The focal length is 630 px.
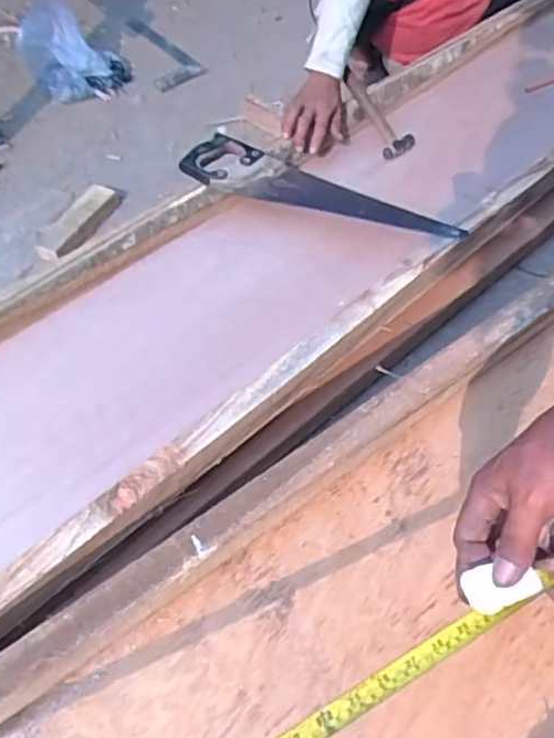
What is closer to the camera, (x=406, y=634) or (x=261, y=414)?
(x=406, y=634)

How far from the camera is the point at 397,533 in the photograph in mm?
670

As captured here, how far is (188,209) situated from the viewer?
1084 mm

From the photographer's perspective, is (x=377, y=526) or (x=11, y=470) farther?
(x=11, y=470)

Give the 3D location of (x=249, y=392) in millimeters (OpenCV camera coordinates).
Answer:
(-38, 33, 874)

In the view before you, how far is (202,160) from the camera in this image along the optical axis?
1.113 m

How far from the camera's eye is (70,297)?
989 mm

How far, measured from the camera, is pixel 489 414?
2.463 ft

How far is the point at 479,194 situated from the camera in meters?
1.131

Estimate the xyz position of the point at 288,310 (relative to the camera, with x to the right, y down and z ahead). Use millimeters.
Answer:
(17, -92, 1020)

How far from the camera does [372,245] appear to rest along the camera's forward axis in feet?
3.505

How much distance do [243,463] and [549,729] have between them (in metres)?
0.515

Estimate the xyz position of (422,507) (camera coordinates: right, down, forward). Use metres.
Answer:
(0.159, 0.152, 0.690)

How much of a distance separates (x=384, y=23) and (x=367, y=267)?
73.0cm

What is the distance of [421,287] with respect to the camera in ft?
3.505

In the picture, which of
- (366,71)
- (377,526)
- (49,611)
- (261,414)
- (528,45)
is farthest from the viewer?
(366,71)

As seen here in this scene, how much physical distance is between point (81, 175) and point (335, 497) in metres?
1.111

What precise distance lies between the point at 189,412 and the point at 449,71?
3.139 ft

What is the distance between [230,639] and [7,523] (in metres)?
0.387

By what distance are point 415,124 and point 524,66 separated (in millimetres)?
308

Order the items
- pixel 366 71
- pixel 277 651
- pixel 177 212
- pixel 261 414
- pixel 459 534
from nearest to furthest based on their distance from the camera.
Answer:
pixel 459 534 < pixel 277 651 < pixel 261 414 < pixel 177 212 < pixel 366 71

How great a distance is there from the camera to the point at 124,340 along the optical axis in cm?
96.7

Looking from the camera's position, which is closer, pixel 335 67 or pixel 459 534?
pixel 459 534
